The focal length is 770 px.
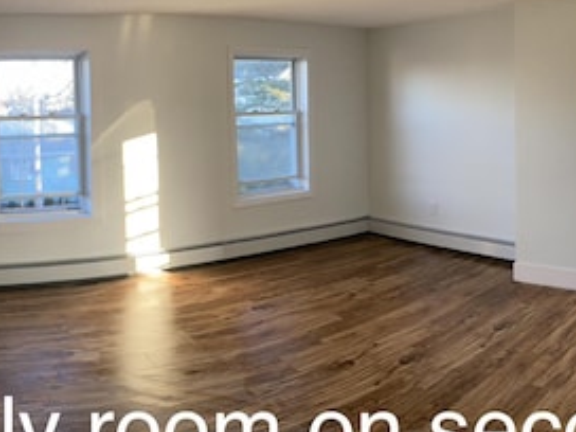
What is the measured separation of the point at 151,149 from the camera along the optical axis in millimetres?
6351

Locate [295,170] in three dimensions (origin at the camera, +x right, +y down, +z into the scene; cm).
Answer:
(8, -43, 735)

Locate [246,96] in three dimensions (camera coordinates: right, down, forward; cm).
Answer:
(-35, -106, 691)

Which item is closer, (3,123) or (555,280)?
(555,280)

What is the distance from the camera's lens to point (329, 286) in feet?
18.5

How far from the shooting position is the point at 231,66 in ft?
21.7

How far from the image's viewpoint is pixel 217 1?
17.7 feet

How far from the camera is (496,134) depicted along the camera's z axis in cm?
617

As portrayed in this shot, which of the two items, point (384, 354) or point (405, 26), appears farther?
point (405, 26)

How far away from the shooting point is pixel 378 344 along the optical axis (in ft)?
13.8

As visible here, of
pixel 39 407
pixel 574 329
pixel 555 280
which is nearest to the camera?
pixel 39 407

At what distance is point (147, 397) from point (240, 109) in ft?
12.1

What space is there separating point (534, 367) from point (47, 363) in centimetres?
248

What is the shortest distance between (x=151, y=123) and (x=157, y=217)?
0.75 meters

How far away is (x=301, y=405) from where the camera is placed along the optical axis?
3402 millimetres

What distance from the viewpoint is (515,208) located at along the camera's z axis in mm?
5816

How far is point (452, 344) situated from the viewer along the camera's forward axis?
13.5 feet

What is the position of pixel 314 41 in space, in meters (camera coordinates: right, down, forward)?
(0.25, -1.61, 7.11)

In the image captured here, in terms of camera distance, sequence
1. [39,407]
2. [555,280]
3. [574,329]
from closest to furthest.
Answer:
1. [39,407]
2. [574,329]
3. [555,280]

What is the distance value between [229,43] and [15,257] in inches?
93.0

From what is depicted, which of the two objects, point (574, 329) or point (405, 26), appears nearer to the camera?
point (574, 329)

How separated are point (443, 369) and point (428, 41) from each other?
381 cm

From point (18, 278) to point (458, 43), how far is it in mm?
3950
